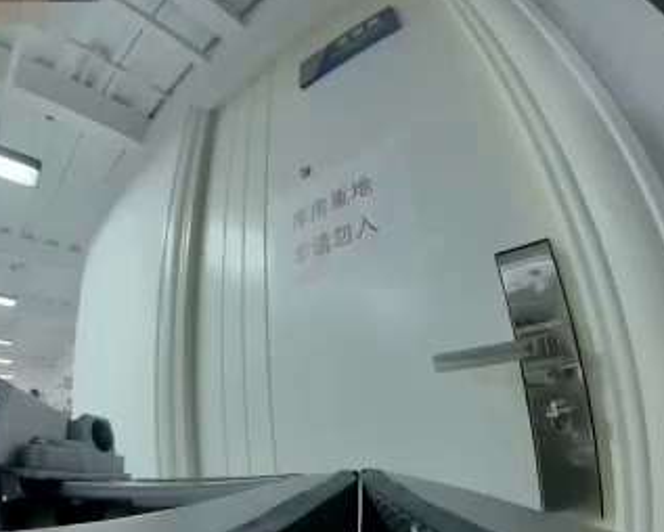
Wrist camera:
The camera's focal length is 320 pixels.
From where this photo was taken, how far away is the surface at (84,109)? Close to 1314 mm.
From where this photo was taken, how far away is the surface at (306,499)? Close to 73 mm.
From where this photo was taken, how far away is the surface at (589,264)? Close to 265 mm.
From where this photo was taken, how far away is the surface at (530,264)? Close to 326 mm.
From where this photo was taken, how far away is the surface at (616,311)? Close to 234 mm.
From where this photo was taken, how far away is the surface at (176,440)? Close to 594 mm.
